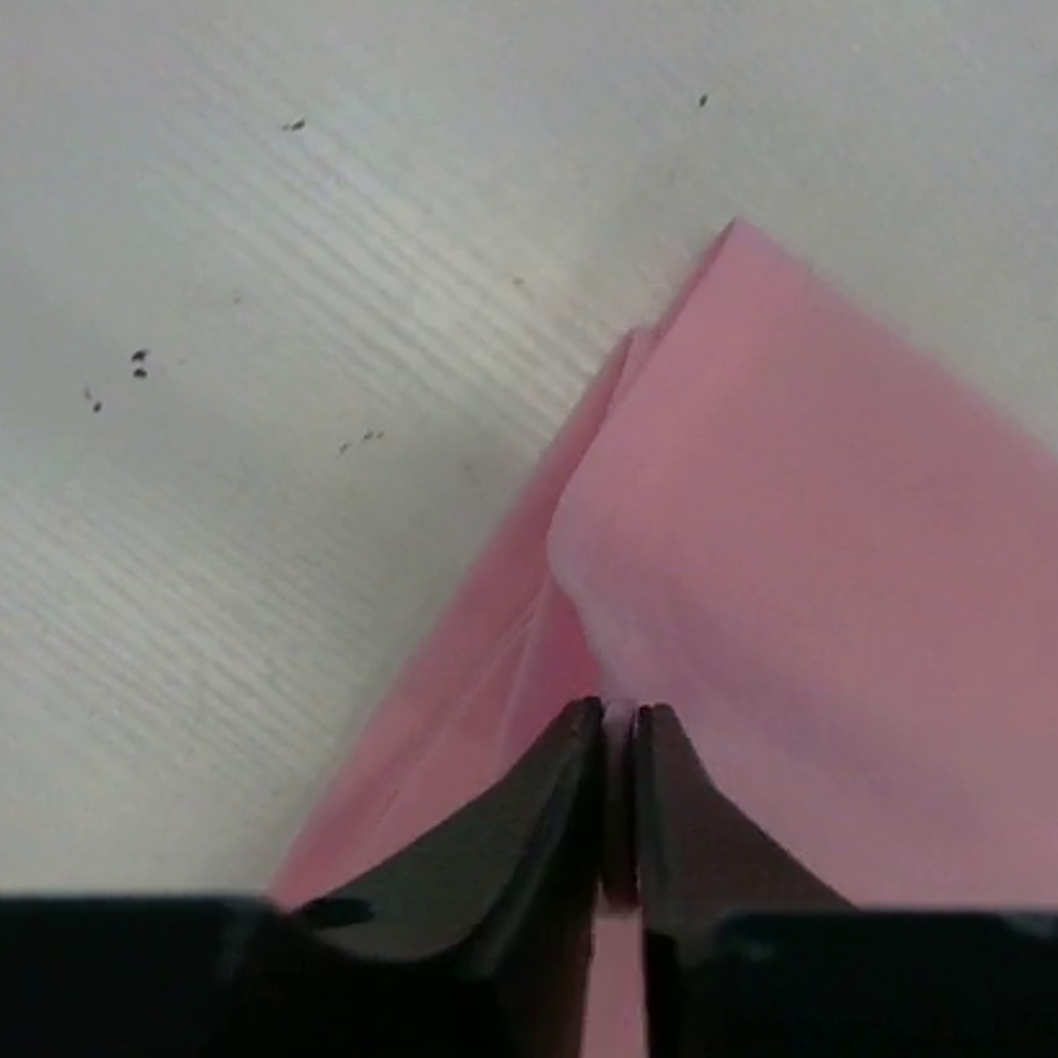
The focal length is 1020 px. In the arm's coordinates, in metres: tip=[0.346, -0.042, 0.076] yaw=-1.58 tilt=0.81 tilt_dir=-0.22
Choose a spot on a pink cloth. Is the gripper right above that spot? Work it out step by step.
Pink cloth: pixel (917, 646)
Going straight down, the gripper lands at: (576, 663)
Offset right in the picture ~ 0.072 m
Offset up in the picture ~ 0.003 m
Picture right, in the arm's axes = (cos(yaw), sin(yaw)) = (cos(-1.58), sin(-1.58)) = (-0.009, -1.000)
Picture up, in the arm's axes = (-sin(yaw), cos(yaw)) = (1.000, -0.009)
Move = offset right * picture right + offset up * picture up = 0.072 * (-0.009, -1.000) + 0.003 * (1.000, -0.009) = (0.002, -0.072) m
Target = tip + move = (0.346, -0.042) + (0.002, -0.072) = (0.348, -0.114) m
Length of the move = sqrt(0.002**2 + (-0.072)**2) = 0.072 m
Lined up (within 0.02 m)? 0.072 >= 0.02, so no
